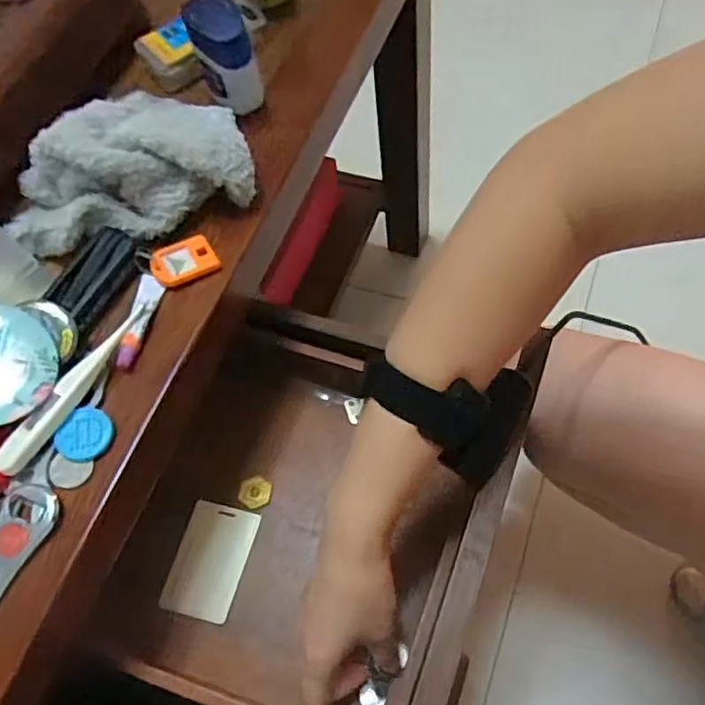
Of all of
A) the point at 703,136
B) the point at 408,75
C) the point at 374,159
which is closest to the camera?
the point at 703,136

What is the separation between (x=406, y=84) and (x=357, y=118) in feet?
0.227

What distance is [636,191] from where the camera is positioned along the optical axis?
0.268 m

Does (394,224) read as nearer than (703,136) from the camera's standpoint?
No

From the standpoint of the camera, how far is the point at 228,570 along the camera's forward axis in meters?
0.459

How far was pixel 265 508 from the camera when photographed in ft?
1.592

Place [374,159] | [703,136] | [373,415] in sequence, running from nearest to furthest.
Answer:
[703,136] → [373,415] → [374,159]

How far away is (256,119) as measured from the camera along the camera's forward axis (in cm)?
48.7

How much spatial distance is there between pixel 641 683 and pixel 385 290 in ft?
2.093

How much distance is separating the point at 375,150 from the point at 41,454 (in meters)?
0.602

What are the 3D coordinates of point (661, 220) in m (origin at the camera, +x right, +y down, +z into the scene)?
(0.131, -0.054, 0.268)

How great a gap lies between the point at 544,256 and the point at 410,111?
1.856 feet

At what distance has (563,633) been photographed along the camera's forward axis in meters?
0.645

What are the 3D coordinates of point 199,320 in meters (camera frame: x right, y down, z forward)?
(-0.095, -0.017, 0.405)

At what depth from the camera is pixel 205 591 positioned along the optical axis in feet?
1.474

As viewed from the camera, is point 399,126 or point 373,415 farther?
point 399,126

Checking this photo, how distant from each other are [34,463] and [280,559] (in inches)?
7.70

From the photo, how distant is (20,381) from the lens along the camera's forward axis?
0.362 metres

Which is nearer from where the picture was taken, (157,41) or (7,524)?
(7,524)

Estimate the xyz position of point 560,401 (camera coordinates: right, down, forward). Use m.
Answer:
(0.173, 0.042, 0.506)

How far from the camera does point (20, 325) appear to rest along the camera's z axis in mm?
375

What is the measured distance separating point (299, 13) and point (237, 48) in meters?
0.147

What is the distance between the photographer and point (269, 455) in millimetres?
500
